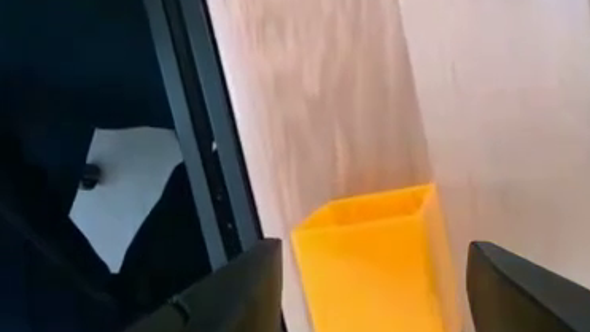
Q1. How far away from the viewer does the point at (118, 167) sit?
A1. Depth: 39 inches.

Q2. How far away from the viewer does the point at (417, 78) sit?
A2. Depth: 5 inches.

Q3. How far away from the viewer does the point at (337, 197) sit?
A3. Depth: 6 inches.

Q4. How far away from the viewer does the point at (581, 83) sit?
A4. Depth: 5 inches.

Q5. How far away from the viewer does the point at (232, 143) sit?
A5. Depth: 6 inches.

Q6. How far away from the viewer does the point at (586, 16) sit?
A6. Depth: 5 inches.

